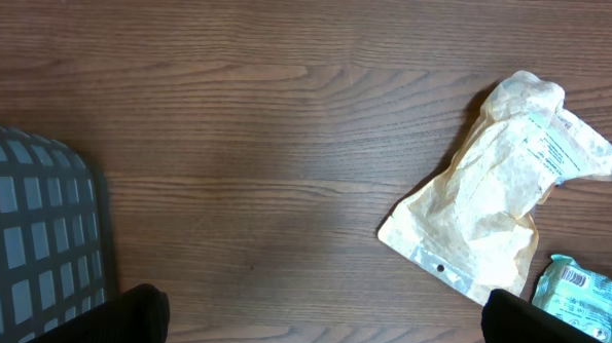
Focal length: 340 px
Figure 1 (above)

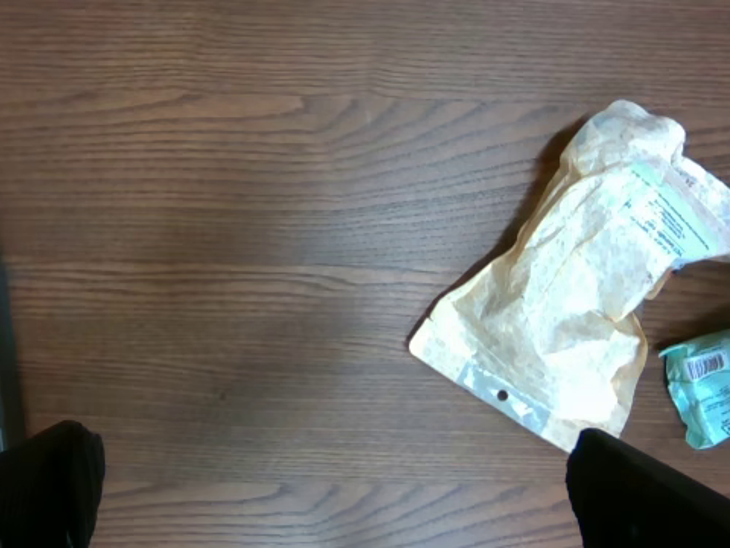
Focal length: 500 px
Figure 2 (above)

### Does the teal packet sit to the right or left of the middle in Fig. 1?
right

